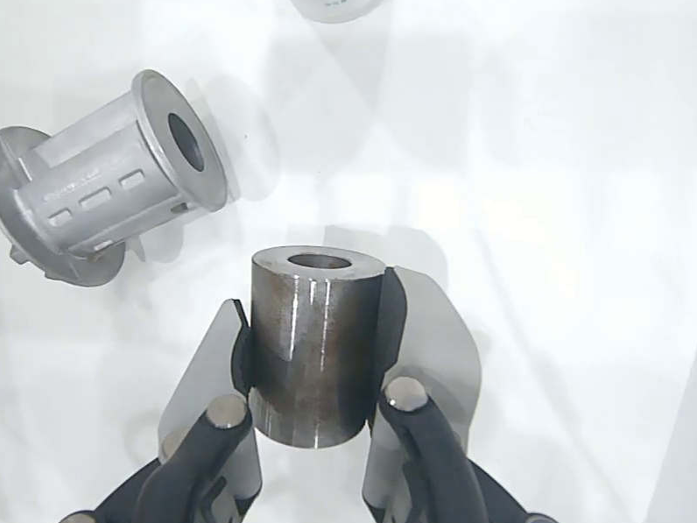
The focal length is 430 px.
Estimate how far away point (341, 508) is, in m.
0.186
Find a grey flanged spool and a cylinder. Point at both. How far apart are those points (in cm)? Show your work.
Grey flanged spool: pixel (71, 195), depth ≈ 12.6 cm
Cylinder: pixel (316, 298), depth ≈ 10.5 cm
Difference in the image plane ≈ 8.0 cm
Depth difference = 12.6 - 10.5 = 2.1 cm
Total distance = √(difference in the image plane² + depth difference²) = √(8.0² + 2.1²) = 8.3 cm
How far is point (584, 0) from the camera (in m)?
0.120
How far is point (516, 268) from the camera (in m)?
0.144
